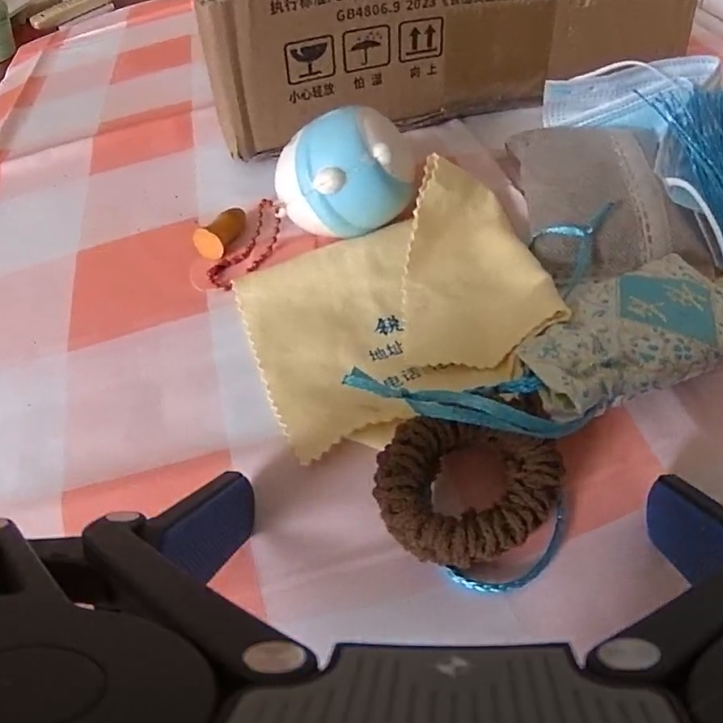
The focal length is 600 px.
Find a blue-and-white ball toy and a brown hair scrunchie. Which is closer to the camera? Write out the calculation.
Blue-and-white ball toy: at (344, 175), depth ≈ 18.5 cm
Brown hair scrunchie: at (465, 540), depth ≈ 13.2 cm
Comparison: 13.2 < 18.5
Closer to the camera: brown hair scrunchie
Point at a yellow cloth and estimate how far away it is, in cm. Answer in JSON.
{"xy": [429, 302], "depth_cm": 19.5}
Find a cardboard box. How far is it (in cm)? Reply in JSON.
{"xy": [420, 10], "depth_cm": 22.4}
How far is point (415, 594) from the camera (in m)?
0.136
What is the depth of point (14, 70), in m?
0.347
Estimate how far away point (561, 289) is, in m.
0.196
